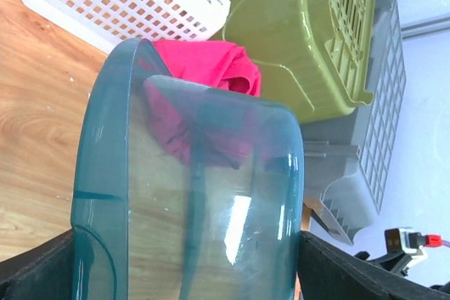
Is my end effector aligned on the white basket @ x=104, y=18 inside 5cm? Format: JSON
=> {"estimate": false}
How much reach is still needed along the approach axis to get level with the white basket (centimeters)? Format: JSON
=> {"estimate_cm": 26.2}
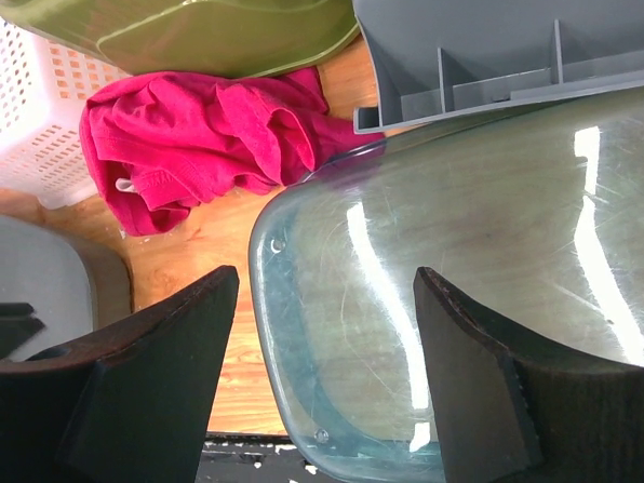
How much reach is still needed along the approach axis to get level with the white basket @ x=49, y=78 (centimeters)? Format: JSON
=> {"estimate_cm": 25.2}
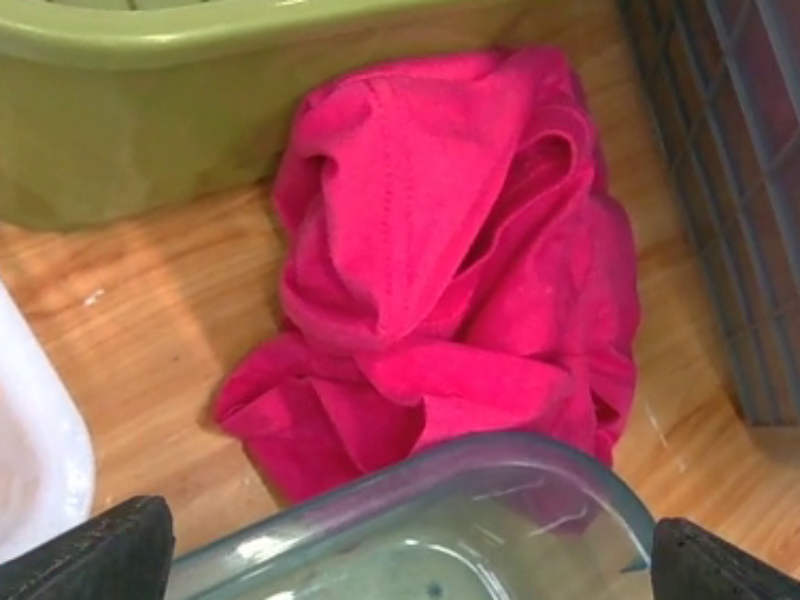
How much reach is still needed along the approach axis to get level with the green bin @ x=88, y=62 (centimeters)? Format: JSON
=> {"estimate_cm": 10.1}
